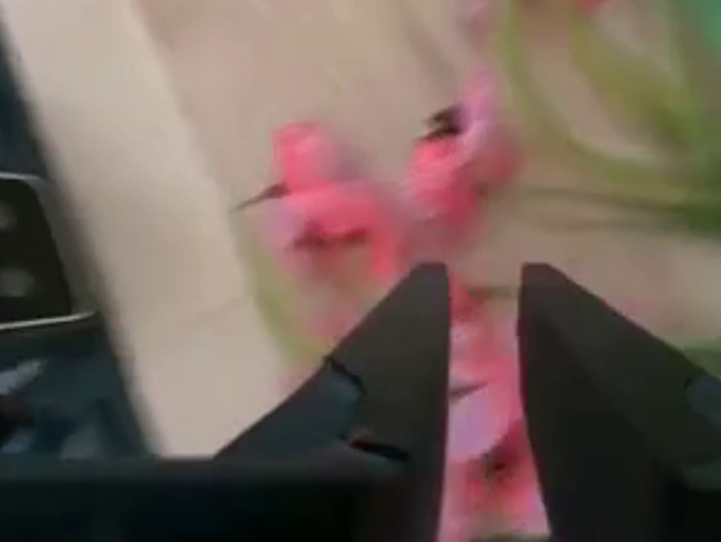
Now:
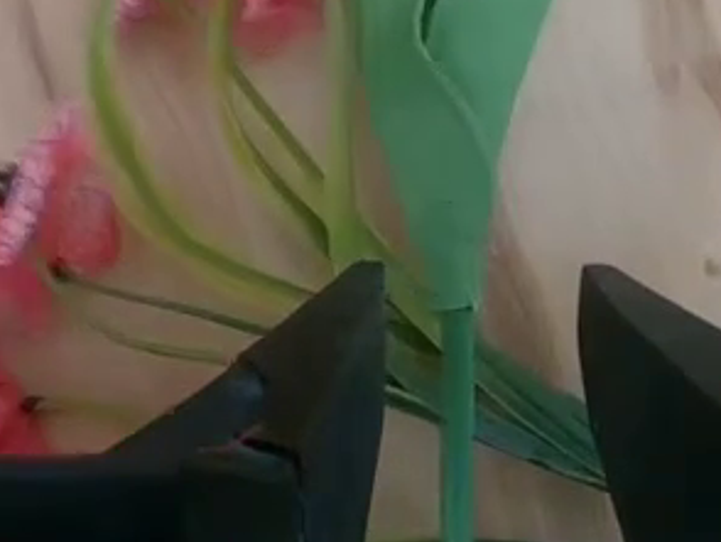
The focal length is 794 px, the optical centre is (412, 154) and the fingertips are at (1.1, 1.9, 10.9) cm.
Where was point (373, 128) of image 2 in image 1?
[702, 22]
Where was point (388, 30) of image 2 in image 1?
out of view
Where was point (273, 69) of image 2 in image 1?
[610, 7]
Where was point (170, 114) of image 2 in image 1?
[541, 61]
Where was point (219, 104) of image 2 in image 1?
[576, 43]
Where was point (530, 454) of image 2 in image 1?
out of view
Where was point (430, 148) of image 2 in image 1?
out of view
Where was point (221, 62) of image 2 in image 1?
[567, 13]
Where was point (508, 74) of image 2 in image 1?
out of view
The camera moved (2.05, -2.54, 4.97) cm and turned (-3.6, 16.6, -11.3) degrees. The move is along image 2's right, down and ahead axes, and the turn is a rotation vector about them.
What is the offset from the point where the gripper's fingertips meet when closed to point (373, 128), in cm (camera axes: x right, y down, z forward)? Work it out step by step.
In image 1: (702, 22)
Lens distortion: small
Without the rotation = (702, 22) rotated by (3.6, -16.6, 11.3) degrees = (486, 15)
Parallax in x = 486 - 373 = 113 px
Pixels from centre = 486 - 412 = 74 px
Depth = (focal length * move right - pixels from centre * move ahead) / parallax = (794 * 2.05 - 74 * 4.97) / 113 = (1627.7 - 367.78) / 113 = 1259.92 / 113 = 11.1 cm
Right of the camera = (x - centre x) * depth / focal length = (373 - 412) * 11.1 / 794 = -0.5 cm
Down from the camera = (y - centre y) * depth / focal length = (128 - 154) * 11.1 / 794 = -0.4 cm
Offset = (right, down, depth) - fingertips = (-0.5, -0.4, 11.1) - (1.1, 1.9, 10.9) = (-1.6, -2.3, 0.2) cm
Would closing now pinch that exact spot? no
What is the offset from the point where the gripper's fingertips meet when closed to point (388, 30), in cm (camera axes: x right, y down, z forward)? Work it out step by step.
In image 1: out of view, so can't triangulate
Depth by eye: about 11.9 cm
Right of the camera = (x - centre x) * depth / focal length = (388 - 412) * 11.9 / 794 = -0.4 cm
Down from the camera = (y - centre y) * depth / focal length = (30 - 154) * 11.9 / 794 = -1.9 cm
Offset = (right, down, depth) - fingertips = (-0.4, -1.9, 11.9) - (1.1, 1.9, 10.9) = (-1.5, -3.8, 1.0) cm
Would closing now pinch that exact spot? no
